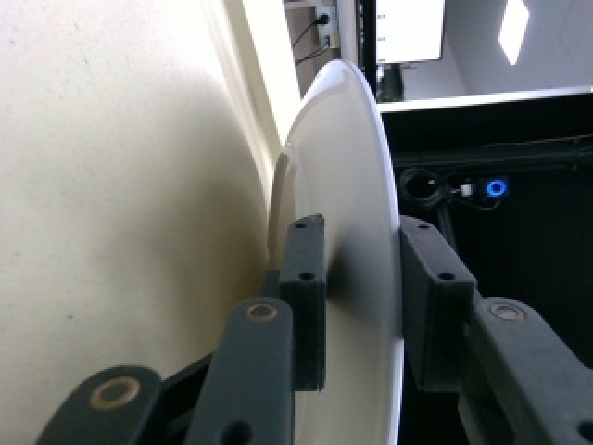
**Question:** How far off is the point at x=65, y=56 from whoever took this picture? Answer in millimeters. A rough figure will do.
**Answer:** 118 mm

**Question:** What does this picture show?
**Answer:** A dark gripper holds a white plate by its rim beside a pale speckled surface, with a bright screen and some cables in the background.

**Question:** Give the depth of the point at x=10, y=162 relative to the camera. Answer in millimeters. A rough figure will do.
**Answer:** 99 mm

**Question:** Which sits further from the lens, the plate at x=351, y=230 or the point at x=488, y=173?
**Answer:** The point at x=488, y=173

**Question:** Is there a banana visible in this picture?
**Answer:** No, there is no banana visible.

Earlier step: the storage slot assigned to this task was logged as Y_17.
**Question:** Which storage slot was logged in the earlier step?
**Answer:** Slot Y_17

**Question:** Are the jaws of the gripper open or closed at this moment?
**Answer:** The jaws are partly open, with one on each side of the item between them.

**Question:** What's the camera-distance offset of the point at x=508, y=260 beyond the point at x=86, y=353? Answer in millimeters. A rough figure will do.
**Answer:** 1348 mm

